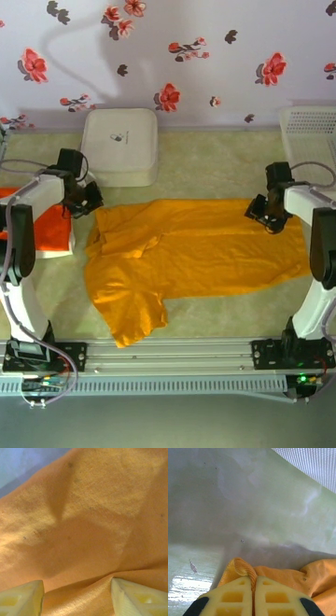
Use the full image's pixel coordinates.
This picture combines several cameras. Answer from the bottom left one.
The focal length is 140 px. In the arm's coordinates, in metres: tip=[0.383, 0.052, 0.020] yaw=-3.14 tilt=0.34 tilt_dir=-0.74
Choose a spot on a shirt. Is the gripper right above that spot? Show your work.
Shirt: at (94, 518)
Going straight down, the gripper lands at: (78, 583)
Error right in the image: about 0.011 m
Error up in the image: about 0.046 m
Image right, in the arm's axes = (cos(yaw), sin(yaw)) = (cos(-3.14), sin(-3.14)) = (-1.000, -0.002)
Image up, in the arm's axes = (-sin(yaw), cos(yaw)) = (0.002, -1.000)
Move = error right * image right + error up * image up = 0.011 * (-1.000, -0.002) + 0.046 * (0.002, -1.000) = (-0.011, -0.046) m
New position = tip + move = (0.383, 0.052) + (-0.011, -0.046) = (0.372, 0.006) m
Length of the move = sqrt((-0.011)^2 + (-0.046)^2) = 0.047 m
Lined up (within 0.02 m)? 0.047 >= 0.02, so no
